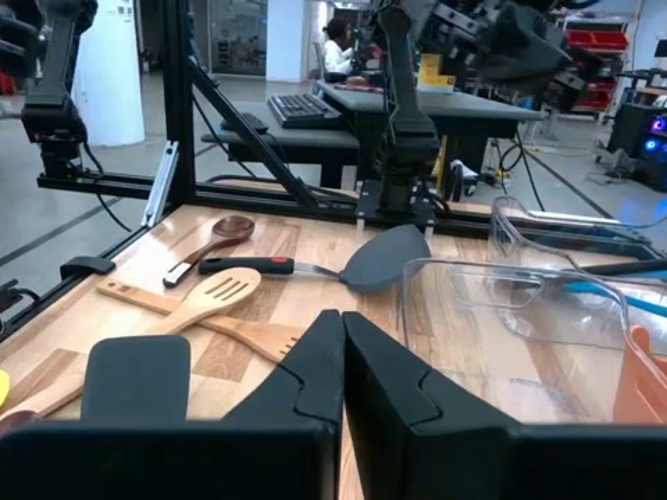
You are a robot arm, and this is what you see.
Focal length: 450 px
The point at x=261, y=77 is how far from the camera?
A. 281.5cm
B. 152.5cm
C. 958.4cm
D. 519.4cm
D
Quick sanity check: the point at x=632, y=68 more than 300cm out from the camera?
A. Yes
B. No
A
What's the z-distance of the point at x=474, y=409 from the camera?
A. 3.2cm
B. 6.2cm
B
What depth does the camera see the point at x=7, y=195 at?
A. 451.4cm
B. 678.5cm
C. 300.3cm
C
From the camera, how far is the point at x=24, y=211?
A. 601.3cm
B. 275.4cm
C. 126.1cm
B
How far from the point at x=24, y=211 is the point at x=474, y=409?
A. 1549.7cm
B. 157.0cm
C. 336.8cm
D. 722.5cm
C
